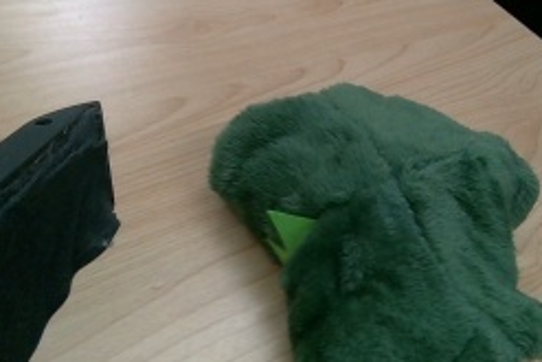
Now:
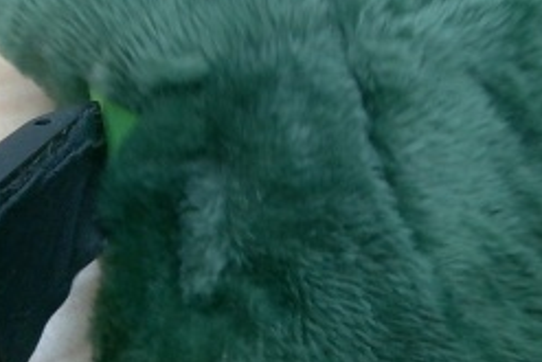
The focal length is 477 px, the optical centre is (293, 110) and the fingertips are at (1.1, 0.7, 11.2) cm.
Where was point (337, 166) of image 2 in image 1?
[405, 232]
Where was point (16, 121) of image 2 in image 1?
[209, 226]
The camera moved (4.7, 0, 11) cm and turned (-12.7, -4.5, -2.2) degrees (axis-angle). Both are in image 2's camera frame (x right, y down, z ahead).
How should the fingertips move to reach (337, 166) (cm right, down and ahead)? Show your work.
Same point in image 1: (405, 232)
Lens distortion: small
Corrected for the turn = (405, 232) rotated by (12.7, 4.5, 2.2) degrees = (438, 130)
Shift in x = 438 - 337 = 101 px
Pixels from centre = 438 - 293 = 145 px
Depth = (focal length · move right - pixels from centre · move ahead) / shift = (477 · 4.7 - 145 · 11) / 101 = (2241.9 - 1595) / 101 = 646.9 / 101 = 6.4 cm
Right of the camera = (x - centre x) · depth / focal length = (337 - 293) · 6.4 / 477 = 0.6 cm
Down from the camera = (y - centre y) · depth / focal length = (166 - 110) · 6.4 / 477 = 0.8 cm
From the fingertips = (right, down, depth) - fingertips = (0.6, 0.8, 6.4) - (1.1, 0.7, 11.2) = (-0.5, 0.1, -4.8) cm
Would closing now pinch that exact spot? maybe
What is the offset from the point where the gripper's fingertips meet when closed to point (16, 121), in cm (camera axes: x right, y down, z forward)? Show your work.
Same point in image 1: (209, 226)
Lens distortion: small
Corrected for the turn = (209, 226) rotated by (12.7, 4.5, 2.2) degrees = (247, 115)
Shift in x = 247 - 16 = 231 px
Pixels from centre = 247 - 293 = -46 px
Depth = (focal length · move right - pixels from centre · move ahead) / shift = (477 · 4.7 - (-46) · 11) / 231 = (2241.9 - (-506)) / 231 = 2747.9 / 231 = 11.9 cm
Right of the camera = (x - centre x) · depth / focal length = (16 - 293) · 11.9 / 477 = -6.9 cm
Down from the camera = (y - centre y) · depth / focal length = (121 - 110) · 11.9 / 477 = 0.3 cm
From the fingertips = (right, down, depth) - fingertips = (-6.9, 0.3, 11.9) - (1.1, 0.7, 11.2) = (-8.0, -0.4, 0.7) cm
Would closing now pinch that exact spot? no
